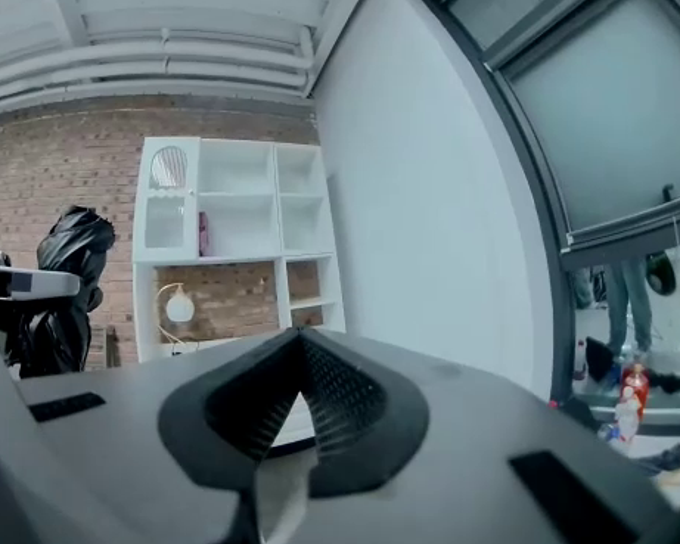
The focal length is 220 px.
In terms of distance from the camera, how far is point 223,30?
897 mm

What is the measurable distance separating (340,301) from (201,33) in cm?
219.2

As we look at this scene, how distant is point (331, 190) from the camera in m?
1.55

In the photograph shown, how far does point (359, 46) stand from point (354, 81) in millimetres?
246

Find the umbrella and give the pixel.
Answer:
(70, 243)

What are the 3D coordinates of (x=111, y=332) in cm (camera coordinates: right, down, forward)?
(-126.9, 43.2, 89.9)

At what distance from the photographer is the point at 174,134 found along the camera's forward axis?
3.543 ft

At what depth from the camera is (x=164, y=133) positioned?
1044mm

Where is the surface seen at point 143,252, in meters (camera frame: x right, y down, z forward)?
(-0.877, -0.046, 0.777)

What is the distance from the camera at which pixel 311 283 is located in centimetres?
147.9

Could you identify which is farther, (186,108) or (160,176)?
(186,108)

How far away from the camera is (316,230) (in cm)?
137.1

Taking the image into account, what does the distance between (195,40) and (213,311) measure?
2065 millimetres

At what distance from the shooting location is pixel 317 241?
136.3cm

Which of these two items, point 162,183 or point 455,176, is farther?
point 162,183

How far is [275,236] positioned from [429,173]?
2.650 feet

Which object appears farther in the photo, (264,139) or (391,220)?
(264,139)

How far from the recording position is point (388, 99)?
36.01 inches
